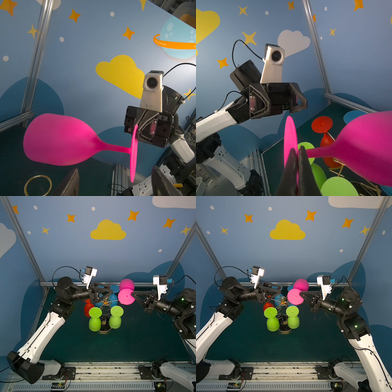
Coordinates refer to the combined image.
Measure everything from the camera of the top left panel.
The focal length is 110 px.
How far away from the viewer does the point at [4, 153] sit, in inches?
About 23.8 inches.

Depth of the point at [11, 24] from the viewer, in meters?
About 0.546 meters.

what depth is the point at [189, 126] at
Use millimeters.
About 605 millimeters.

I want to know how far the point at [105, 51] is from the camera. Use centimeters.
About 65.7 centimeters.

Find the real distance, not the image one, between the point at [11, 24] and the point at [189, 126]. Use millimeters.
About 1030 millimeters.

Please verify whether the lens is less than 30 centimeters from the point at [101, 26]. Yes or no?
No.

